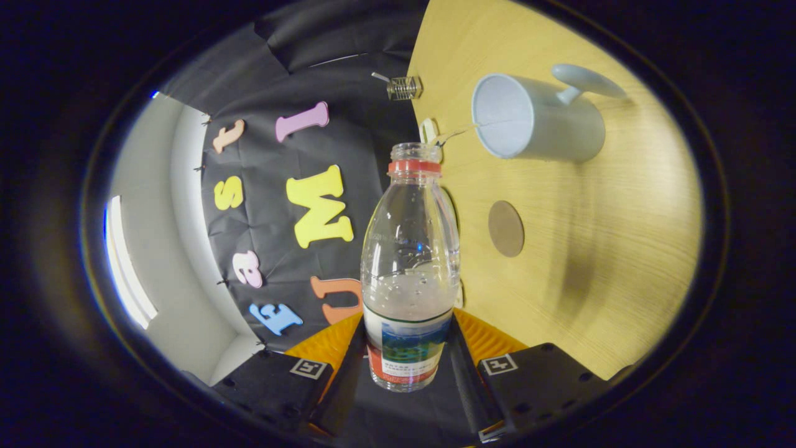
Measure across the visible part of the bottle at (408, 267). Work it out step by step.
Physical span ≈ 5.2 cm
Edge pixels: (361, 267), (459, 267)
Apparent span = 459 − 361 = 98 px
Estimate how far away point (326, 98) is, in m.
0.731
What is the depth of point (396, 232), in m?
0.097
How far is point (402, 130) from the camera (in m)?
0.803
